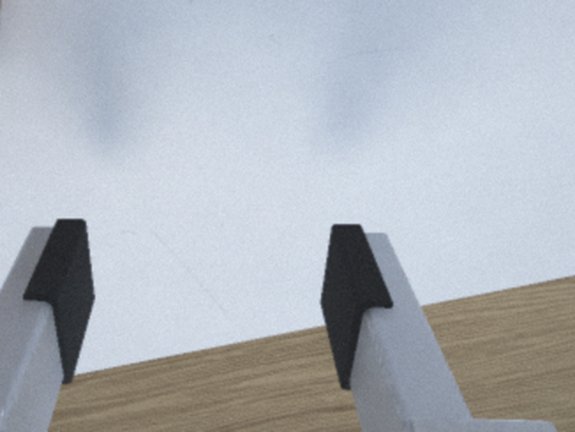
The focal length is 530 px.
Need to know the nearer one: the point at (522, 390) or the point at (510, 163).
The point at (510, 163).

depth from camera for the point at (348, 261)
0.12 m.

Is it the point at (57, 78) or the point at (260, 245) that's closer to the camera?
The point at (57, 78).

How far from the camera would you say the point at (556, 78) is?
0.17 m.

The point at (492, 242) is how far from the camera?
0.21 m.

